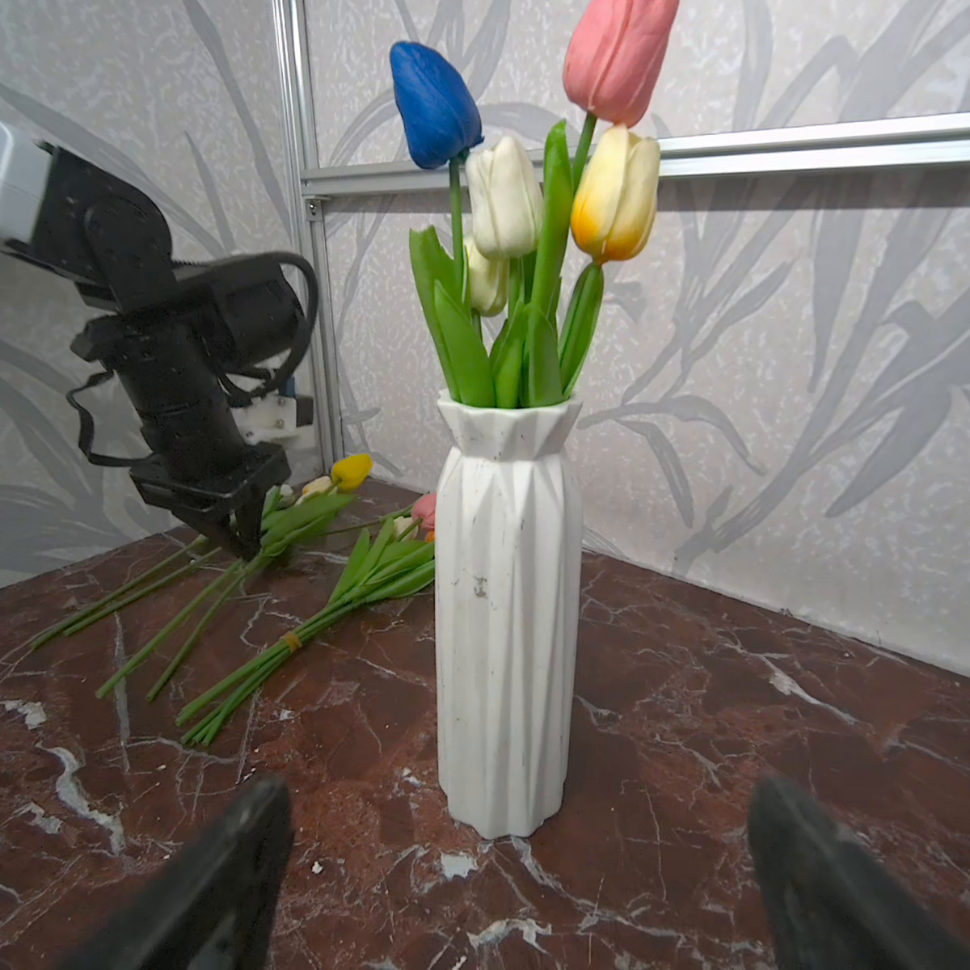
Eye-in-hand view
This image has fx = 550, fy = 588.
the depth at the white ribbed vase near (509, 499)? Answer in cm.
26.6
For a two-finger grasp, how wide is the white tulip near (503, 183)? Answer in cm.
3.1
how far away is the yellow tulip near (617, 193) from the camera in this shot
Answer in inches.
8.5
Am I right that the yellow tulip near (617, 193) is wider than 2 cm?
Yes
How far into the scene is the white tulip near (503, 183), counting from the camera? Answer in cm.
23.3
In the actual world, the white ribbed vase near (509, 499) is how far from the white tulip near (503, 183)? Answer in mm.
131
